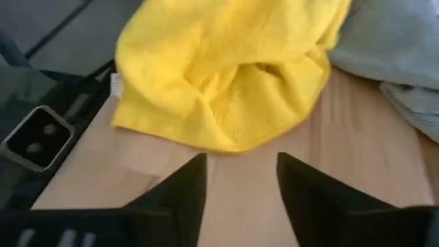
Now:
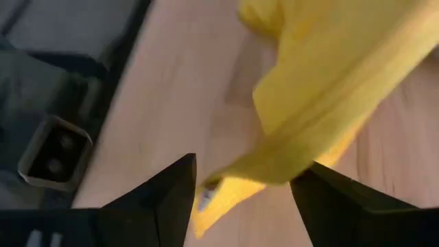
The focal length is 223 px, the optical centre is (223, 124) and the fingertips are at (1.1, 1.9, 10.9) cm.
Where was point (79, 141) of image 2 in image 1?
[62, 133]
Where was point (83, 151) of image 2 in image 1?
[64, 143]
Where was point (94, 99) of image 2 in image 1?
[80, 107]
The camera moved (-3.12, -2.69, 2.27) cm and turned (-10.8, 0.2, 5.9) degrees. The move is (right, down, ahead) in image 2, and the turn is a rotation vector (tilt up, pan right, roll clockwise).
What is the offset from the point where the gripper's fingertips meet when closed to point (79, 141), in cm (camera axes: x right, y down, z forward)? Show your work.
Match in image 1: (62, 133)
Lens distortion: small
With the camera's turn undone = (62, 133) rotated by (10.8, -0.2, -5.9) degrees = (60, 108)
Disparity in y = 108 - 141 = -33 px
Pixels from centre = 108 - 124 = -16 px
Depth = (focal length * move down - pixels from centre * move ahead) / disparity = (223 * (-2.69) - (-16) * 2.27) / (-33) = (-599.87 - (-36.32)) / (-33) = -563.55 / (-33) = 17.1 cm
Right of the camera: about -11.2 cm
Down from the camera: about 1.4 cm
Offset = (right, down, depth) - fingertips = (-11.2, 1.4, 17.1) - (1.1, 1.9, 10.9) = (-12.3, -0.5, 6.2) cm
Would closing now pinch that exact spot? no
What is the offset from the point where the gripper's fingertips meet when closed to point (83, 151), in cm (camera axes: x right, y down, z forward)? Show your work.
Match in image 1: (64, 143)
Lens distortion: small
With the camera's turn undone = (64, 143) rotated by (10.8, -0.2, -5.9) degrees = (64, 117)
Disparity in y = 117 - 151 = -34 px
Pixels from centre = 117 - 124 = -7 px
Depth = (focal length * move down - pixels from centre * move ahead) / disparity = (223 * (-2.69) - (-7) * 2.27) / (-34) = (-599.87 - (-15.89)) / (-34) = -583.98 / (-34) = 17.2 cm
Right of the camera: about -10.9 cm
Down from the camera: about 2.2 cm
Offset = (right, down, depth) - fingertips = (-10.9, 2.2, 17.2) - (1.1, 1.9, 10.9) = (-12.0, 0.3, 6.3) cm
Would closing now pinch that exact spot? no
